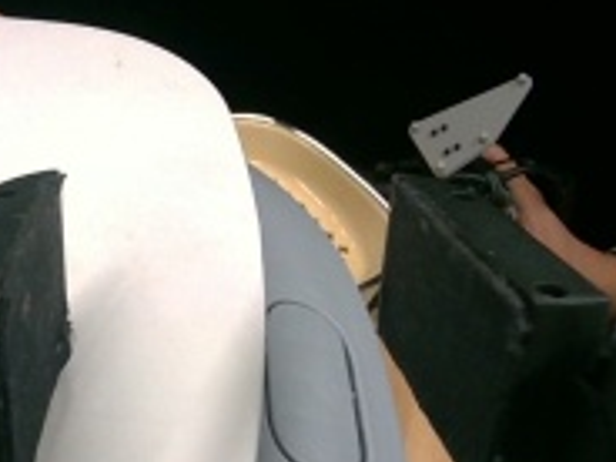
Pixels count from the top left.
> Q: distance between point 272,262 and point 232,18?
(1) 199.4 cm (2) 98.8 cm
(2)
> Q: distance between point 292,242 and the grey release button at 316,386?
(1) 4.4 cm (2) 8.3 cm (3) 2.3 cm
(1)
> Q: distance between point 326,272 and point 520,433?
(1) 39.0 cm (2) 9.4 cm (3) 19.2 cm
(2)
